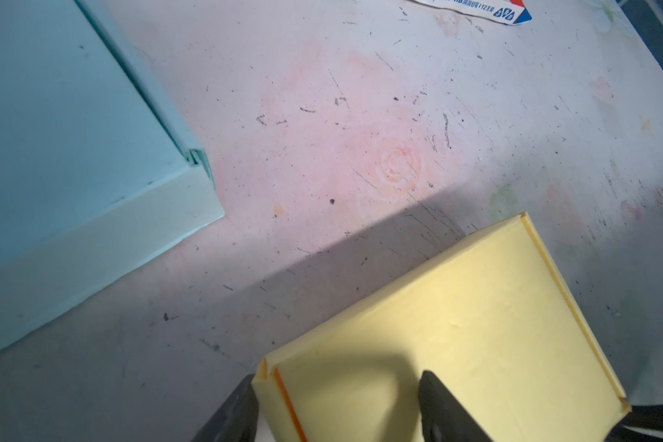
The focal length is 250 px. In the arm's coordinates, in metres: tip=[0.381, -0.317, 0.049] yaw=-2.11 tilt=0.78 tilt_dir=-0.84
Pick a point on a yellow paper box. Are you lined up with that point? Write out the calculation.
Yellow paper box: pixel (481, 317)
Where the gripper would land, going straight down: (334, 384)
Error right in the picture ≈ 0.067 m
Error up in the picture ≈ 0.022 m
Picture right, in the arm's axes = (cos(yaw), sin(yaw)) = (cos(-2.11), sin(-2.11)) = (-0.513, -0.858)
Picture up, in the arm's axes = (-sin(yaw), cos(yaw)) = (0.858, -0.513)
Move = error right × picture right + error up × picture up = 0.067 × (-0.513, -0.858) + 0.022 × (0.858, -0.513) = (-0.015, -0.069) m
Target = tip + move = (0.381, -0.317) + (-0.015, -0.069) = (0.366, -0.386) m
Distance to move = √((-0.015)² + (-0.069)²) = 0.071 m
Lined up (within 0.02 m)? 0.071 ≥ 0.02, so no
